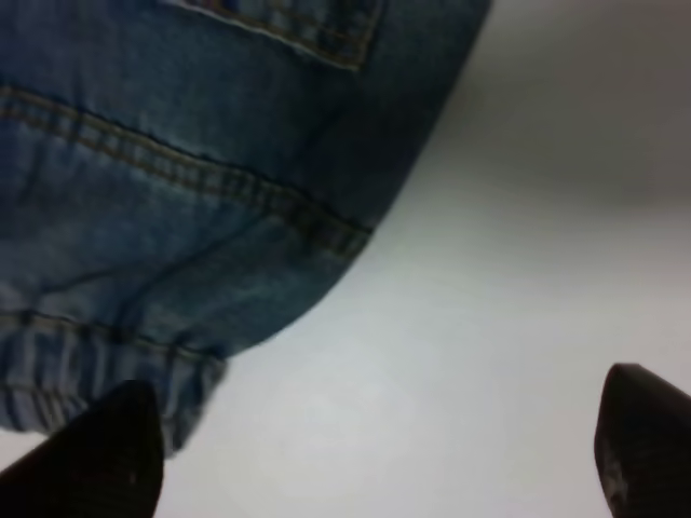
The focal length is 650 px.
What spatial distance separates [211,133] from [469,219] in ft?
0.24

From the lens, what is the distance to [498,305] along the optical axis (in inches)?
6.85

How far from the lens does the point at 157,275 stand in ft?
0.61

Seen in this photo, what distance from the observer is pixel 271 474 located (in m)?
0.19

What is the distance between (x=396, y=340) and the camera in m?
0.18

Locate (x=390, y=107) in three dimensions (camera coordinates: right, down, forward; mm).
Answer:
(12, -39, 171)

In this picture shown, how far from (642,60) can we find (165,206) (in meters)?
0.13

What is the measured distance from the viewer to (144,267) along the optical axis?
185 millimetres

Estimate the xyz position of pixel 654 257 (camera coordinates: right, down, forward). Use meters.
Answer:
(0.078, 0.000, 0.167)

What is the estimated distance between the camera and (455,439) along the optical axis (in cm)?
18.3

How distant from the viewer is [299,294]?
181 mm

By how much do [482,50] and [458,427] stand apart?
3.94 inches

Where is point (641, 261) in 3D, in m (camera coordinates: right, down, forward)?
(0.075, 0.001, 0.167)

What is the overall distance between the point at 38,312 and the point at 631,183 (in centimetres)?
16.6

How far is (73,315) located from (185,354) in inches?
1.35

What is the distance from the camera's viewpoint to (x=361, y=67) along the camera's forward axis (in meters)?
0.17

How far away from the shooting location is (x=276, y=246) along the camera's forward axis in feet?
0.58

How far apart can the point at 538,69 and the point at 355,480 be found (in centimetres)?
12.1
